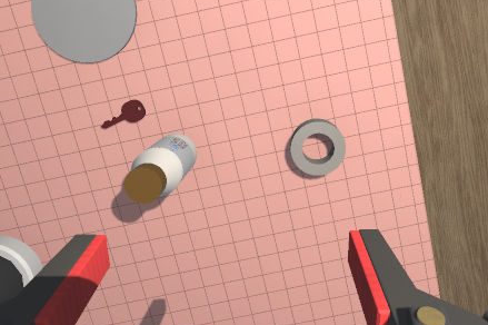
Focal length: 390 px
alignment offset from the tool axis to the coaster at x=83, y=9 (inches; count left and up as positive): +6.7, +2.0
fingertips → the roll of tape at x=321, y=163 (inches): 11.9
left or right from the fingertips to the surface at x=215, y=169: left
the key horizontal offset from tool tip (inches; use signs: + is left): +5.2
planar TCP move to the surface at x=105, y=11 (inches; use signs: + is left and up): +5.9, +1.9
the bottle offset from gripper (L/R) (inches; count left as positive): +3.1
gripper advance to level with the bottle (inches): 8.4
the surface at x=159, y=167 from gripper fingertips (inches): 9.5
